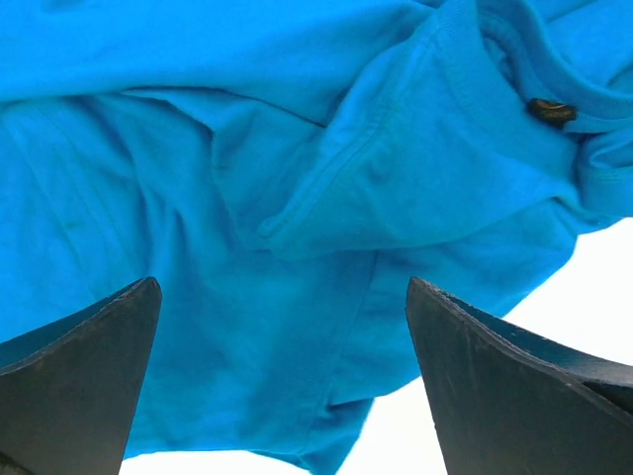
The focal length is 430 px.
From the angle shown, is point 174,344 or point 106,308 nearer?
point 106,308

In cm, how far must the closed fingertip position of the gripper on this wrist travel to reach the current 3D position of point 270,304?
4.5

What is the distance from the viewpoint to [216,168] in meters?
0.185

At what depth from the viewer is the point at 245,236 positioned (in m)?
0.189

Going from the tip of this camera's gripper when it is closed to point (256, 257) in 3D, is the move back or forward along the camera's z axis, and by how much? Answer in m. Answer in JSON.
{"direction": "forward", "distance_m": 0.042}

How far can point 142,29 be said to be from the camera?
0.583 feet

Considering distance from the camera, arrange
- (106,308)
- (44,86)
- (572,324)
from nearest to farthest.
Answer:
(106,308) → (44,86) → (572,324)

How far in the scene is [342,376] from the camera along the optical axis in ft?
0.637

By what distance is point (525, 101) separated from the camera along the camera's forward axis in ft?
0.624

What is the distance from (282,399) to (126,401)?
0.087 meters

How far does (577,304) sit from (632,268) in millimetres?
38

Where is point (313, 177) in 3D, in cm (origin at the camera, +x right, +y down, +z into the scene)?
(-0.2, -2.5, 17.8)

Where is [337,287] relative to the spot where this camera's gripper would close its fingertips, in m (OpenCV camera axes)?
(0.022, 0.005, 0.049)

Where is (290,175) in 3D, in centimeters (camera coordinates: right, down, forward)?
(-1.2, -2.8, 19.2)

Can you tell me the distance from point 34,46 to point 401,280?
0.191 meters

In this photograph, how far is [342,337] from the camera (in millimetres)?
197

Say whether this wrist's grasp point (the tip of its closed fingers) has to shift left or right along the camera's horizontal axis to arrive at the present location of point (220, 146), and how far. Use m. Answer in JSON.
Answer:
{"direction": "left", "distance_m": 0.030}

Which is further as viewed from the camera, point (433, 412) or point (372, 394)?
point (372, 394)

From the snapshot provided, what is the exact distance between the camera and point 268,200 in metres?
0.192

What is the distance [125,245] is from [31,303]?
45mm

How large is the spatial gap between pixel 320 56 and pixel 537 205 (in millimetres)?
117

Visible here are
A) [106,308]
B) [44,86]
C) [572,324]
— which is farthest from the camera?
[572,324]

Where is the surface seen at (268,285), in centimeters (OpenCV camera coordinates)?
(-2.2, 2.2, 19.2)

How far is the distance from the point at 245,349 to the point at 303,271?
4.3 centimetres

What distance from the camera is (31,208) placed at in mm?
171

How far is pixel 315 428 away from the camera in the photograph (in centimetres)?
18.7
